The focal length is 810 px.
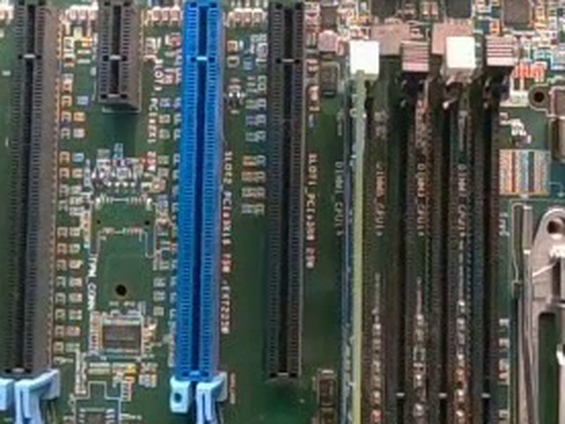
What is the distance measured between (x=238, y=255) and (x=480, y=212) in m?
0.060

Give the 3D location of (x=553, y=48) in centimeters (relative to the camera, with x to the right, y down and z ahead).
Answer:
(6.8, -4.1, 19.8)

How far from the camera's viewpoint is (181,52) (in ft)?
0.660

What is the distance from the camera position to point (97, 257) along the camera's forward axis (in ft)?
0.658

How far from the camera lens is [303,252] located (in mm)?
198

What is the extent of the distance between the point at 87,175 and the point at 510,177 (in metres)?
0.105

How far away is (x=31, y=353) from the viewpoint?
7.60 inches

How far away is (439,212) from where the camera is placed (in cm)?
19.6

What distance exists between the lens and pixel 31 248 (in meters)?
0.196

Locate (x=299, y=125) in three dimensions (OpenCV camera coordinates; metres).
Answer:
(0.004, -0.021, 0.193)

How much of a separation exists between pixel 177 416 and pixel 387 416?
5.1cm

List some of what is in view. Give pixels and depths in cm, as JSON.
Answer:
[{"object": "blue slot strip", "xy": [203, 189], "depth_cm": 19.2}]

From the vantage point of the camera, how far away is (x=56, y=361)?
20.0 cm

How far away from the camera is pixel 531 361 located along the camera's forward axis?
194 millimetres

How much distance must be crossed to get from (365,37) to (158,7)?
5.2cm
